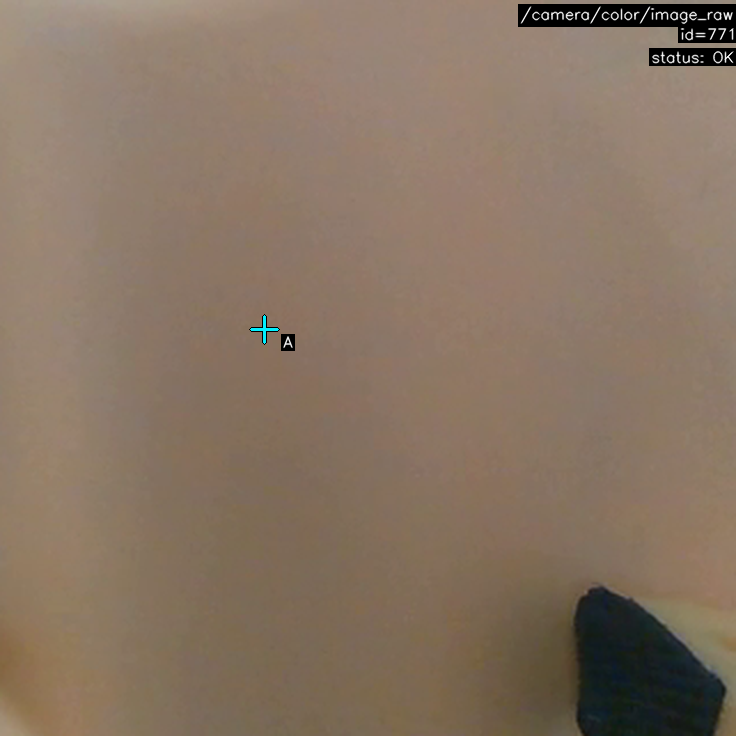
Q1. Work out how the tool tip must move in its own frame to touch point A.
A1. 2 millimetres to the left, 32 millimetres up, 10 millimetres forward

